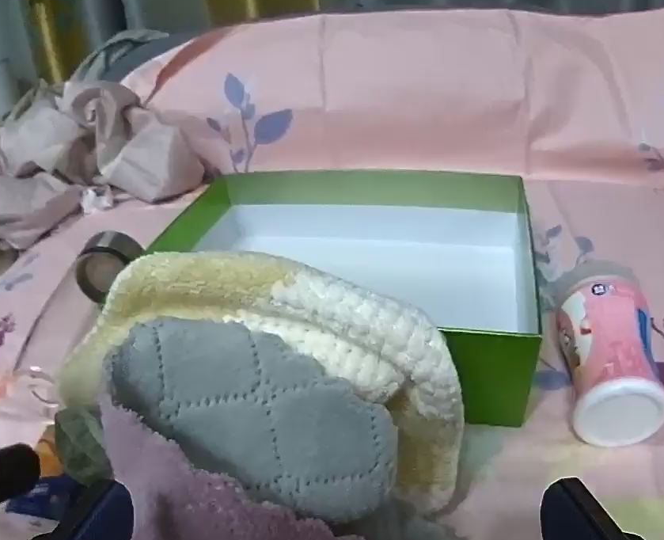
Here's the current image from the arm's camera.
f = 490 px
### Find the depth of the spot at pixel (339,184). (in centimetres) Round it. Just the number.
42

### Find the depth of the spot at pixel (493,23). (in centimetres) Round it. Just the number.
55

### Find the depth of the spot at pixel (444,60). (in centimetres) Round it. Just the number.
55

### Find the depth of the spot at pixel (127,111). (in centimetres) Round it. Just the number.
58

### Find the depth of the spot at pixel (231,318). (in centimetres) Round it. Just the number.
18

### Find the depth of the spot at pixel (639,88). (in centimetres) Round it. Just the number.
49

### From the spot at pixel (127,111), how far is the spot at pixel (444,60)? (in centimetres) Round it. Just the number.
40

